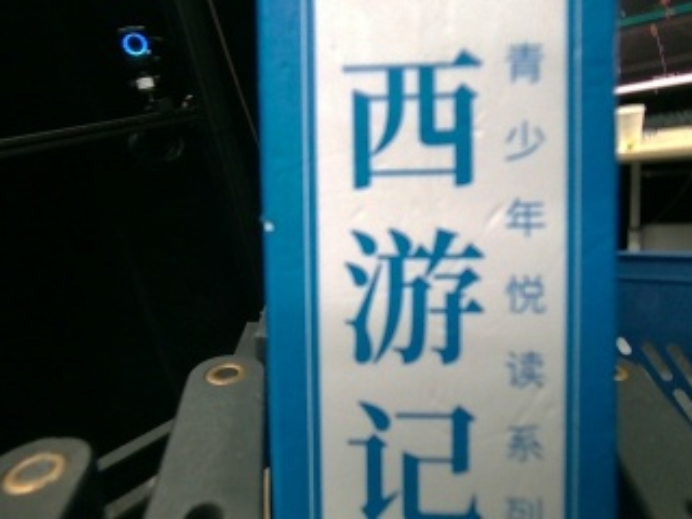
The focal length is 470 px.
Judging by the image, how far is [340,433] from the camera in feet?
0.196

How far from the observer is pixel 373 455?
60 mm

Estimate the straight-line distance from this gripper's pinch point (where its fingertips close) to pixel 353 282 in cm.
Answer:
5.5

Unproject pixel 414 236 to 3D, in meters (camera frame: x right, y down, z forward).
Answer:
(0.008, -0.003, 0.057)

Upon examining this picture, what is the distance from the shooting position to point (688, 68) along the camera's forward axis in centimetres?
136.3

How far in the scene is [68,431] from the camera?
4.225 ft

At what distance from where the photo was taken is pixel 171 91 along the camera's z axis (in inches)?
56.38

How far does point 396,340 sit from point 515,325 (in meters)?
0.015

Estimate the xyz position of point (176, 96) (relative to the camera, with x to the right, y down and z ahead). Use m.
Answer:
(-0.521, -0.502, 1.442)

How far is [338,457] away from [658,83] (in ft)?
5.706

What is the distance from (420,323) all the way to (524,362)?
1.3cm

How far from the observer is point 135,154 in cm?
141.3

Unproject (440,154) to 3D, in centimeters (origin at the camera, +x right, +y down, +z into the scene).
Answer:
(1.1, -1.2, 5.6)

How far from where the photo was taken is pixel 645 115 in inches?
57.03

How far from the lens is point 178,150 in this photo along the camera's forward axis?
151.4 centimetres

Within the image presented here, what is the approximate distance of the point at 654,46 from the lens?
4.521 ft

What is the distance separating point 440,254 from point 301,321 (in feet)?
0.062

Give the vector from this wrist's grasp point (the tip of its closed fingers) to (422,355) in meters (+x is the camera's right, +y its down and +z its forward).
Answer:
(0.000, 0.005, -0.054)

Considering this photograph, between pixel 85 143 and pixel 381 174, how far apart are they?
142.3 centimetres
